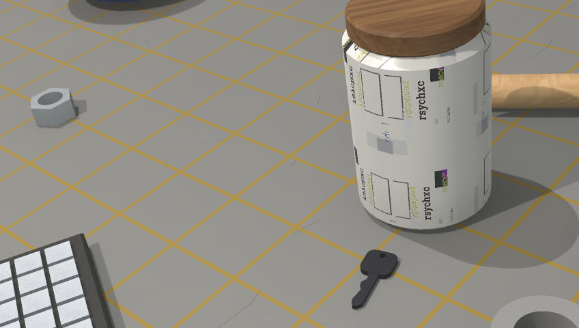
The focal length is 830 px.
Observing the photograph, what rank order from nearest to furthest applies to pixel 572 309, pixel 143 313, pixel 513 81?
pixel 572 309
pixel 143 313
pixel 513 81

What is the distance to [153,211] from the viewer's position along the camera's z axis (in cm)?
56.6

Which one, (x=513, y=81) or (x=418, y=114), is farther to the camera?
(x=513, y=81)

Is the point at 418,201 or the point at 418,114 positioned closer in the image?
the point at 418,114

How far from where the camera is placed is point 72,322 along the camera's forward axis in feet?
1.529

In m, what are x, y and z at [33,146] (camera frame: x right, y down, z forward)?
(-0.203, -0.014, 0.657)

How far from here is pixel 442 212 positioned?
0.497 metres

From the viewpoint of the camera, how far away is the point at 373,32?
1.452ft

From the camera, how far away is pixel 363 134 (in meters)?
0.488

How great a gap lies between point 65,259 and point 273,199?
0.140 metres

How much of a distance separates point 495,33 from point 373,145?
0.273 metres

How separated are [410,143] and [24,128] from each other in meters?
0.358

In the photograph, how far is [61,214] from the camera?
0.578m

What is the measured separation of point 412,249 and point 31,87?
406 mm

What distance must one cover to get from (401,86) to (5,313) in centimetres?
26.0

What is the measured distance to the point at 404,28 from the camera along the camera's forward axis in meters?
0.438

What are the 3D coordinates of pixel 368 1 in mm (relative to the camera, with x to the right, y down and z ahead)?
(45, -92, 471)

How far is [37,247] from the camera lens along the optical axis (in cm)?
55.1

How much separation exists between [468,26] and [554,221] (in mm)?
141

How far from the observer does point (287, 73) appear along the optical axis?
69.7 centimetres

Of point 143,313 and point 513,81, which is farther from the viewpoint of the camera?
point 513,81

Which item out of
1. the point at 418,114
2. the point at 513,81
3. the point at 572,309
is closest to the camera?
the point at 572,309

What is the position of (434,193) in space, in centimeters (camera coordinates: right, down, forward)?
(8.5, 1.7, 48.8)
